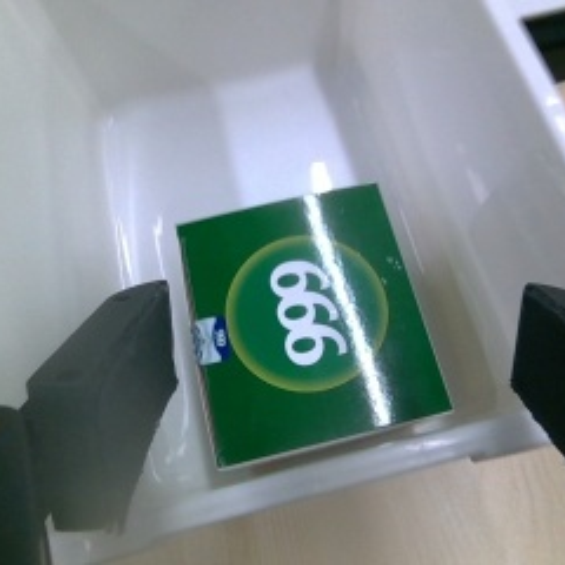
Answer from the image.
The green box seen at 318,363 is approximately 0.075m in width.
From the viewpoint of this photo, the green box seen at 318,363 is 0.167m away.
